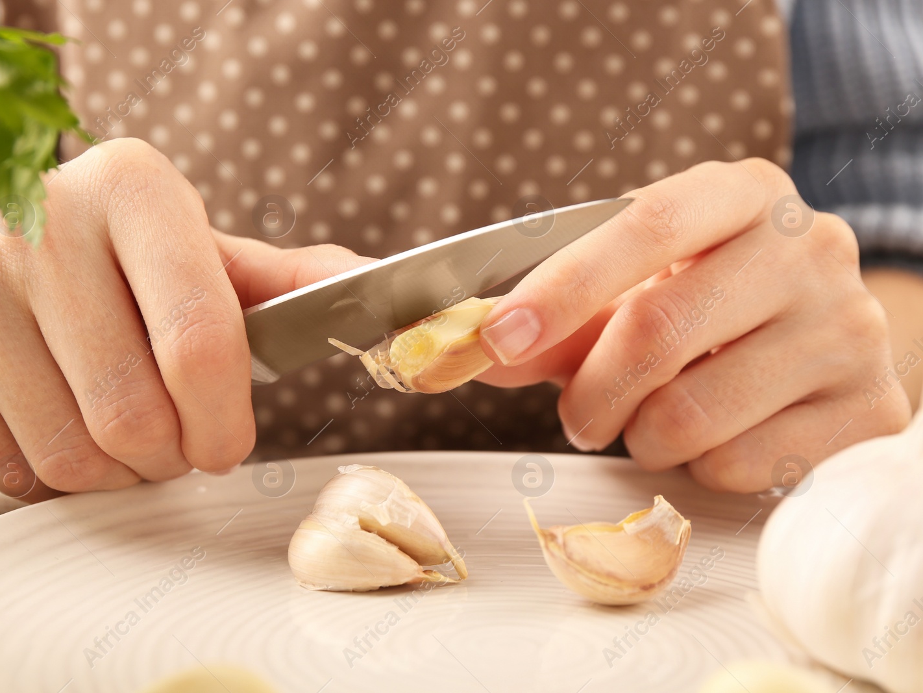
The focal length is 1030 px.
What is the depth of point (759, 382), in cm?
23.5
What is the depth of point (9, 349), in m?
0.203
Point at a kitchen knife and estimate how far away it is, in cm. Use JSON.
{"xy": [407, 288], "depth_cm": 20.4}
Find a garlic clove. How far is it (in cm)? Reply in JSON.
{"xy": [370, 535], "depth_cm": 19.0}
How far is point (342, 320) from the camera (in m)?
0.209
